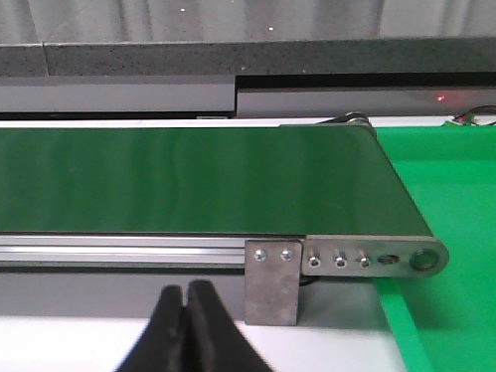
[request] If you want to line up with the green tray at (x=445, y=317), is it a left or a right move? Answer in a sentence.
[reply] For the green tray at (x=445, y=317), it's right.
[request] How far away from the viewer does the green tray at (x=445, y=317) sit? [mm] Answer in a sentence.
[reply] Its depth is about 317 millimeters.
